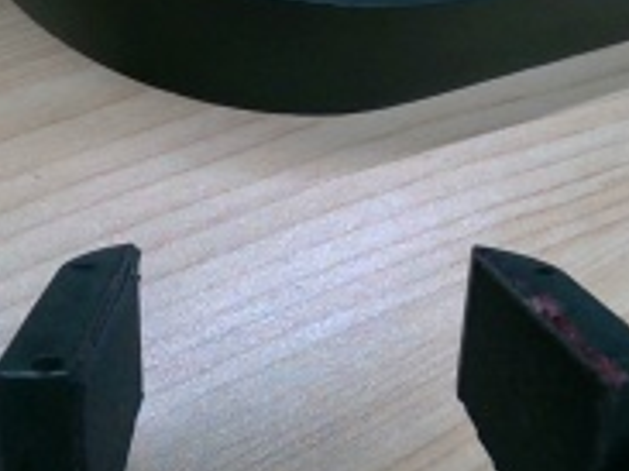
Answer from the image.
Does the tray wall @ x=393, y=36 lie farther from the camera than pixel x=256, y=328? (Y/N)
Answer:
Y
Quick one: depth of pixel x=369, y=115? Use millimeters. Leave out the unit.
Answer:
175
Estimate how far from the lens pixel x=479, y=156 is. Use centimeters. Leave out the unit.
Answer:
17.6
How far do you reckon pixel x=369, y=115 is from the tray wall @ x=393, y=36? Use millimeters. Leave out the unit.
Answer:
22
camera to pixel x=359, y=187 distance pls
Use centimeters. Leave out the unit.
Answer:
16.0
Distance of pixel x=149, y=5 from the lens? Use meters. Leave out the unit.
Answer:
0.147
